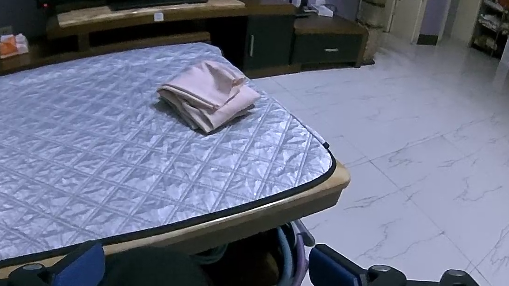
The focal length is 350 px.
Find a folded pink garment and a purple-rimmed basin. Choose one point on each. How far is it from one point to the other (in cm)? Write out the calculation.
Folded pink garment: pixel (210, 96), depth ≈ 65.7 cm
Purple-rimmed basin: pixel (284, 280), depth ≈ 72.1 cm
Offset across the image ≈ 41.5 cm
Depth offset = 72.1 - 65.7 = 6.4 cm
Total distance = √(offset across the image² + depth offset²) = √(41.5² + 6.4²) = 42.0 cm
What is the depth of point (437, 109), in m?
1.728
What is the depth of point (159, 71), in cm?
85.4
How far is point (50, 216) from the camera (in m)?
0.471
